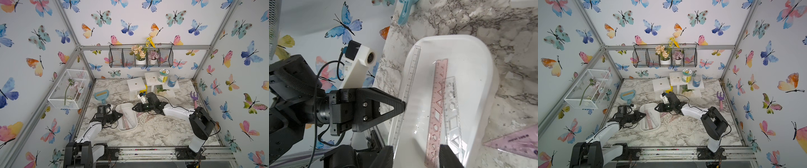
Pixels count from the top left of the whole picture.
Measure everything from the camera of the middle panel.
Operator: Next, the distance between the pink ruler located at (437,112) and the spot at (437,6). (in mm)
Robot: 229
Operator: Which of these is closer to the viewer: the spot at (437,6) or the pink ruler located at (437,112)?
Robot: pink ruler located at (437,112)
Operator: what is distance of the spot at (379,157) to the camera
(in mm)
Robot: 80
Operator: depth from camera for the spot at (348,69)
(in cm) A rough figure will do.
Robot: 20
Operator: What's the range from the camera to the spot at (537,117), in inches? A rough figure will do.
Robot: 5
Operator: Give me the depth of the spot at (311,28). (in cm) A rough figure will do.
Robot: 45
